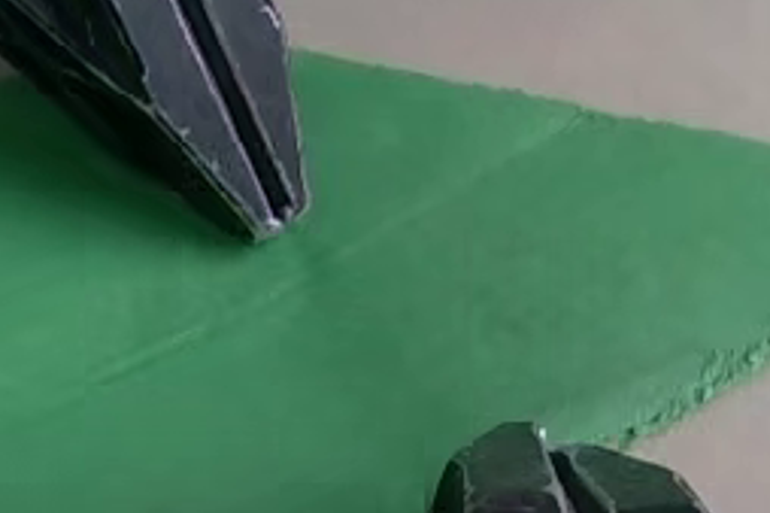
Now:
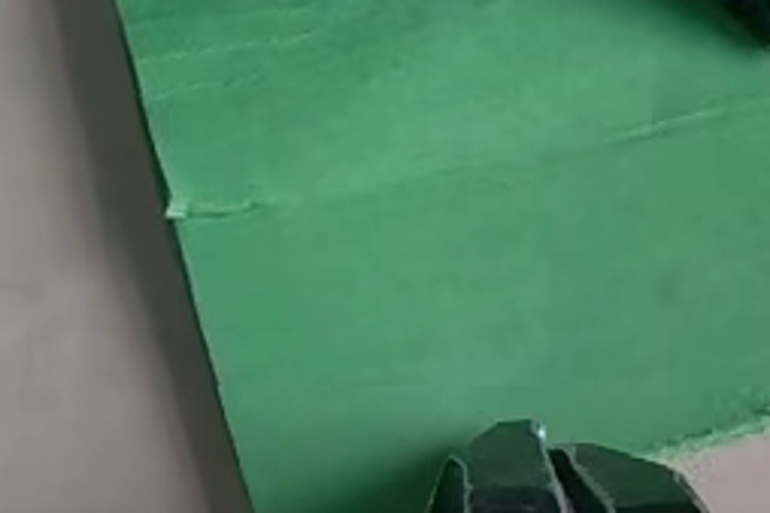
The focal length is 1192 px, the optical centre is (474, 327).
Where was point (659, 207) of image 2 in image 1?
[145, 434]
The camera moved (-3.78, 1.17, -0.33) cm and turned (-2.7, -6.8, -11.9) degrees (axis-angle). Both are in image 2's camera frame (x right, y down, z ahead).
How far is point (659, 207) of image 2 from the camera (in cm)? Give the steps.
In image 1: (145, 434)
Lens distortion: small
With the camera's turn undone = (145, 434) rotated by (2.7, 6.8, 11.9) degrees = (284, 322)
Disparity in x = 284 - 659 = -375 px
Pixels from centre = 284 - 474 = -190 px
Depth = (focal length × move right - pixels from centre × move ahead) / disparity = (1192 × (-3.78) - (-190) × (-0.33)) / (-375) = (-4505.76 - 62.7) / (-375) = -4568.46 / (-375) = 12.2 cm
